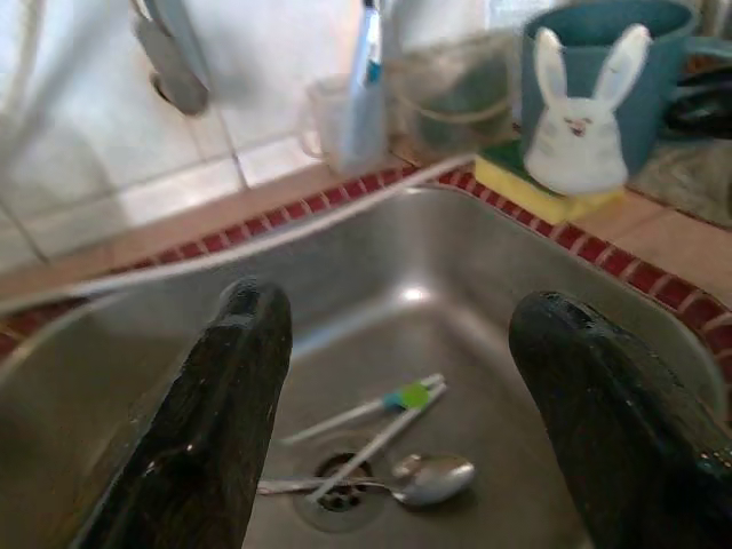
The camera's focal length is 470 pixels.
- Quick one: the spot at (x=551, y=295) nearer the lens than the spot at (x=525, y=217)? Answer in JSON.
- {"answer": true}
- how about the spot at (x=475, y=57), is it farther than 64 centimetres from the camera
Answer in JSON.
- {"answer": false}
- I want to know how far the spot at (x=320, y=174) is from the camera. (Unit: cm) Answer in JSON.
- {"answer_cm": 45.7}
- What is the distance between the camera and the spot at (x=488, y=42)? (Unit: cm) Answer in JSON.
- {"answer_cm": 41.7}
- Determine whether the spot at (x=444, y=199) is positioned at a distance of less than 100 centimetres from the camera. Answer in JSON.
- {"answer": true}
- From the camera, how far is the spot at (x=340, y=359)? (Unit: cm) Answer in JSON.
- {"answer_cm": 47.4}
